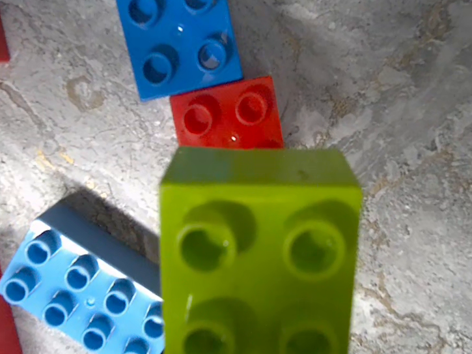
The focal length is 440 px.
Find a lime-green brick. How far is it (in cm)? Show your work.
Pixel: (260, 210)
Edge pixels: (166, 336), (347, 339)
Apparent size = sqrt((347 - 166)^2 + (339 - 336)^2) = 181 px
Physical size ≈ 3.0 cm
Depth = focal length * physical size / apparent size = 440 * 3.0 / 181 = 7.3 cm
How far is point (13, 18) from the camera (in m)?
0.164
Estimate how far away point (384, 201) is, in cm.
17.6
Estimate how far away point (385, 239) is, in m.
0.178
